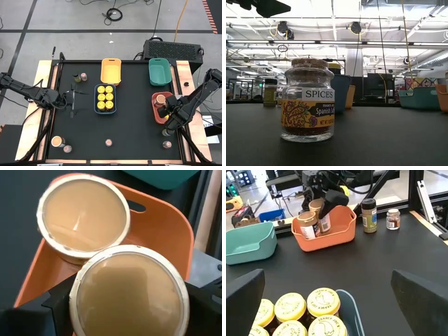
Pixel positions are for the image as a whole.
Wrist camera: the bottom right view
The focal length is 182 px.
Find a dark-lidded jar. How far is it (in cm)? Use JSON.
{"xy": [369, 214], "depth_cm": 57.2}
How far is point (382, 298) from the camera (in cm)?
38.3
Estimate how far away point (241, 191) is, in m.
4.955
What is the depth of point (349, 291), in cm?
42.0
